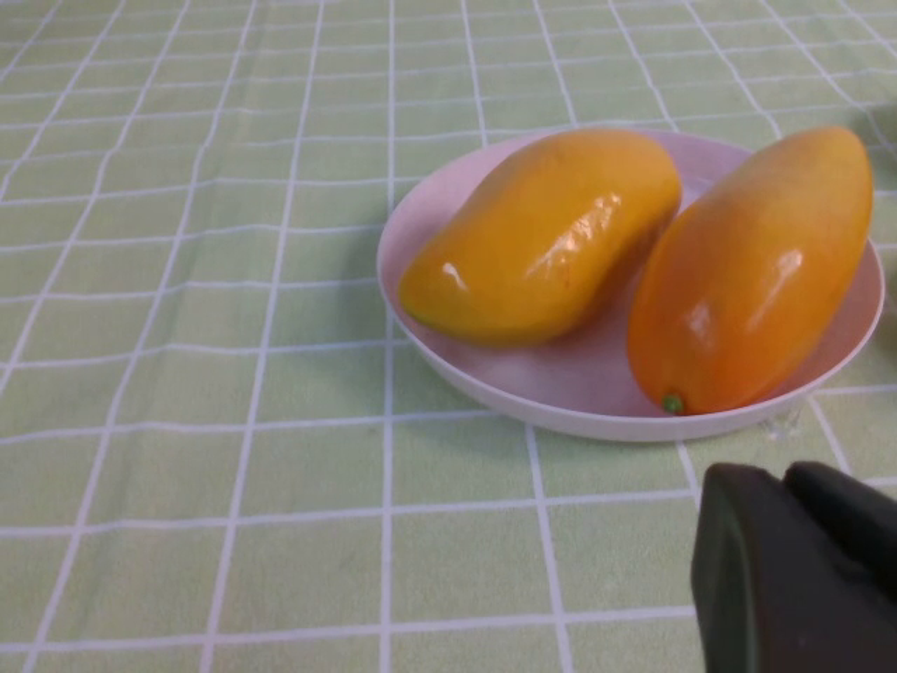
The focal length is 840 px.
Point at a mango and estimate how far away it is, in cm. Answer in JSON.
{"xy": [558, 227], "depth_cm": 27.7}
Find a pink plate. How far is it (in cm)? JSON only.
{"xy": [571, 386], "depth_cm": 29.0}
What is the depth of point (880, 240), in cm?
34.2
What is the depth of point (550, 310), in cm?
27.6
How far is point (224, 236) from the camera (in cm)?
37.0
